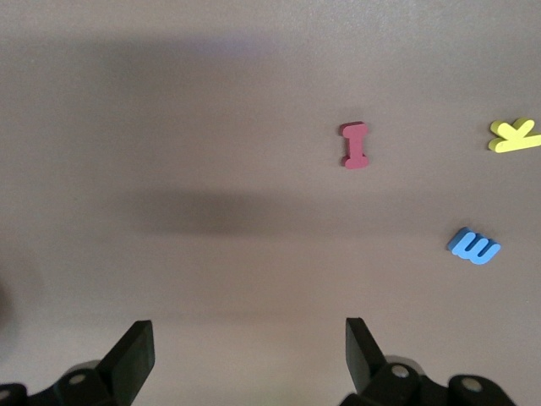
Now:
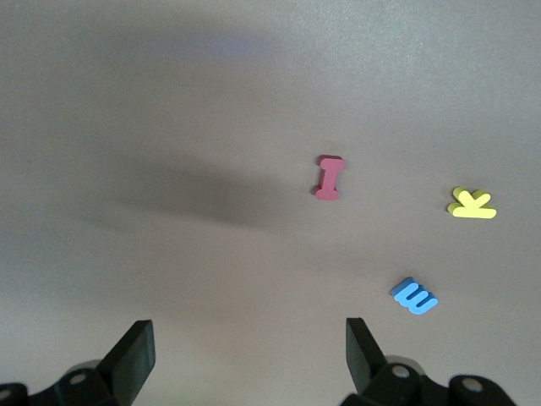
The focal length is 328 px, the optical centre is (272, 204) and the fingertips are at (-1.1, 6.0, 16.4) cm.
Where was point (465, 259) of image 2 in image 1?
[520, 195]
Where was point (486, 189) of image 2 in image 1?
[528, 116]
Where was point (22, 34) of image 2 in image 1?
[42, 84]
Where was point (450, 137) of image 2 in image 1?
[473, 72]
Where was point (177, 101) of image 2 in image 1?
[190, 108]
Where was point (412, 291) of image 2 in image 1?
[470, 241]
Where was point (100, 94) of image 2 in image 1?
[120, 120]
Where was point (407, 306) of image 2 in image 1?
[467, 258]
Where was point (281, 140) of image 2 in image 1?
[299, 120]
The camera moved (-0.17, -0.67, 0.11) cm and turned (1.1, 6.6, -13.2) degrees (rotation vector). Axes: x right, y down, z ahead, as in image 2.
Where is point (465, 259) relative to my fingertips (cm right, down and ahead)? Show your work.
Match in image 1: (520, 195)
Lens distortion: small
Corrected for the turn = (520, 195) rotated by (-1.1, -6.6, 13.2) degrees = (461, 250)
Disparity in y = 250 - 259 = -9 px, too small to triangulate
Estimated depth ~ 27.0 cm
Right of the camera = (x - centre x) * depth / focal length = (465 - 272) * 27.0 / 328 = 15.9 cm
Down from the camera = (y - centre y) * depth / focal length = (259 - 204) * 27.0 / 328 = 4.5 cm
Offset = (right, down, depth) - fingertips = (15.9, 4.5, 27.0) - (-1.1, 6.0, 16.4) = (17.0, -1.5, 10.6) cm
Would closing now pinch that exact spot? no
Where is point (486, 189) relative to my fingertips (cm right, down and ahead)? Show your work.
Match in image 1: (528, 116)
Lens distortion: small
Corrected for the turn = (528, 116) rotated by (-1.1, -6.6, 13.2) degrees = (483, 181)
Disparity in y = 181 - 189 = -8 px, too small to triangulate
Estimated depth ~ 24.1 cm
Right of the camera ~ 15.9 cm
Down from the camera ~ -1.1 cm
Offset = (right, down, depth) - fingertips = (15.9, -1.1, 24.1) - (-1.1, 6.0, 16.4) = (17.0, -7.1, 7.7) cm
Would closing now pinch that exact spot? no
